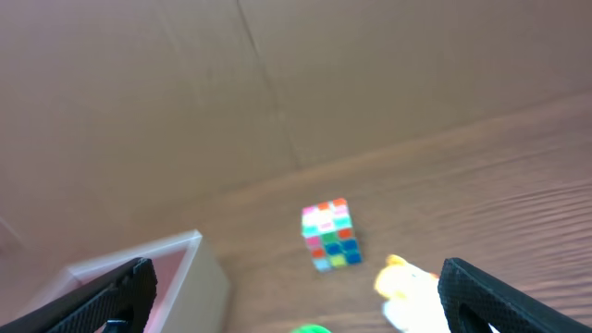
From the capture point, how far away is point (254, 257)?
432 mm

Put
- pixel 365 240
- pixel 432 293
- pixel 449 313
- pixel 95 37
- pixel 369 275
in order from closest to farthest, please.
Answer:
1. pixel 449 313
2. pixel 432 293
3. pixel 369 275
4. pixel 365 240
5. pixel 95 37

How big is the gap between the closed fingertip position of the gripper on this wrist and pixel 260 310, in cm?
28.2

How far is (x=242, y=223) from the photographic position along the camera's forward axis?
53.2 cm

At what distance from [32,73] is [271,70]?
0.48 metres

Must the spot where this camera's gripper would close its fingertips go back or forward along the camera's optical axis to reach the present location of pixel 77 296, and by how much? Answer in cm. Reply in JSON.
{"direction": "back", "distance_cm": 2.8}

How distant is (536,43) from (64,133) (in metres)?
0.94

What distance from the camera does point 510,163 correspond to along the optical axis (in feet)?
1.37

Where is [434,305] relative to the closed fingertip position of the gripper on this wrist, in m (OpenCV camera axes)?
(0.109, 0.074, 0.136)

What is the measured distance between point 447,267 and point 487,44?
56.5 centimetres

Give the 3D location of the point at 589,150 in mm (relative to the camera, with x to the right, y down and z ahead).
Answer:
(385, -20, 387)

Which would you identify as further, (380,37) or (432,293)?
(380,37)

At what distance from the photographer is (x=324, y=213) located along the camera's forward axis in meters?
0.37

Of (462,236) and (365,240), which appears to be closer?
(462,236)

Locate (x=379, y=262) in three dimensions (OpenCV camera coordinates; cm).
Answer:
(9.9, 11.1, 34.4)

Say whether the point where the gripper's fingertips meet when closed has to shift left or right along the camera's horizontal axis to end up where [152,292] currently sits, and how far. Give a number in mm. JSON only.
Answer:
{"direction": "left", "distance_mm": 44}

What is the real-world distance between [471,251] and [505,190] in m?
0.12

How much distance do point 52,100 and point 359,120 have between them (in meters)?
0.64

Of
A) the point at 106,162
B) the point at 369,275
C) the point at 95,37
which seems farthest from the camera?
the point at 106,162

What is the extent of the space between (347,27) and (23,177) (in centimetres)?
81.5

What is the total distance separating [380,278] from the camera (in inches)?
10.63

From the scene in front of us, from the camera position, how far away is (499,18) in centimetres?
49.6

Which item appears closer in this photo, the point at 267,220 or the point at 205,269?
the point at 205,269

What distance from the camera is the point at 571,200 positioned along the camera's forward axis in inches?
12.84

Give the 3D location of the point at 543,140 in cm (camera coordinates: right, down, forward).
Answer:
(37.0, -3.7, 43.9)

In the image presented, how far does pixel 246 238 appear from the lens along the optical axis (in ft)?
1.59

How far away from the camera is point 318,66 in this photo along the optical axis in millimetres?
553
